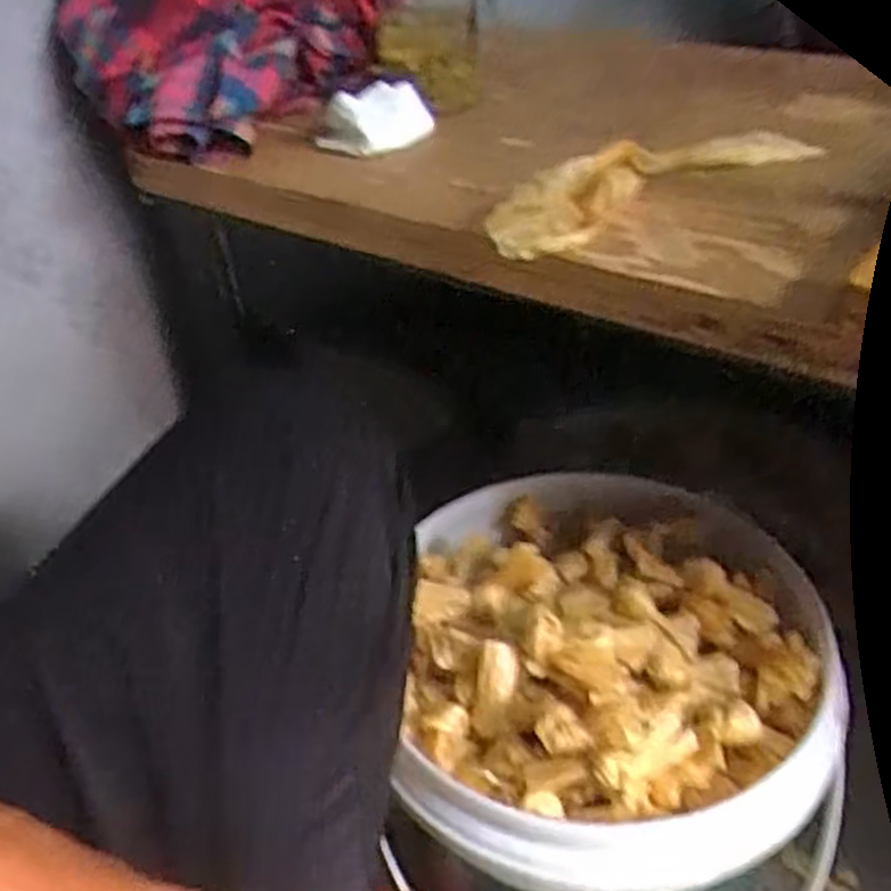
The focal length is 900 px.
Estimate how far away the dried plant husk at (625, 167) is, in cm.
48.4
